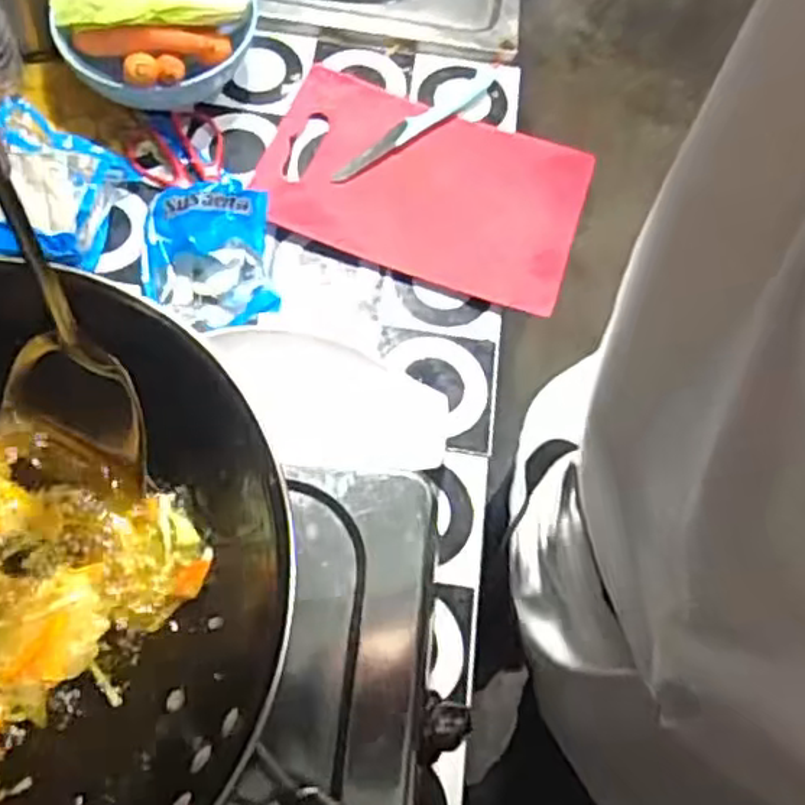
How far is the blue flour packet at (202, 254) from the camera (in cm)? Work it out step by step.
Opposite edges: (211, 182), (211, 330)
Real span across the view ≈ 11.9 cm
Span in pixels = 330 − 182 = 148 px
Focal length ≈ 830 px
Distance = focal length × real span / span in pixels = 830 × 11.9 / 148 = 66.7 cm
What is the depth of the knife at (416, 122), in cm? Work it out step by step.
Opposite edges: (332, 180), (498, 75)
Real span across the view ≈ 18.2 cm
Span in pixels = √((498 − 332)² + (180 − 75)²) = 196 px
Distance = focal length × real span / span in pixels = 830 × 18.2 / 196 = 77.1 cm
